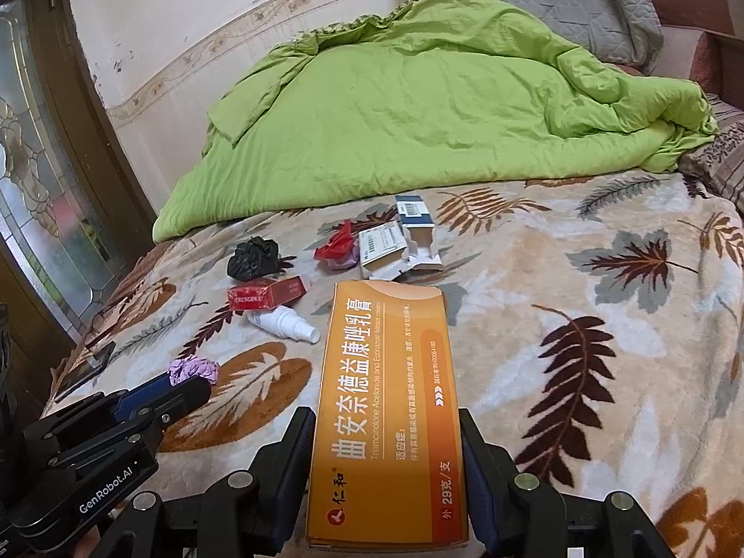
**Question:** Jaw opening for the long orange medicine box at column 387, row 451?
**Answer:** 4 cm

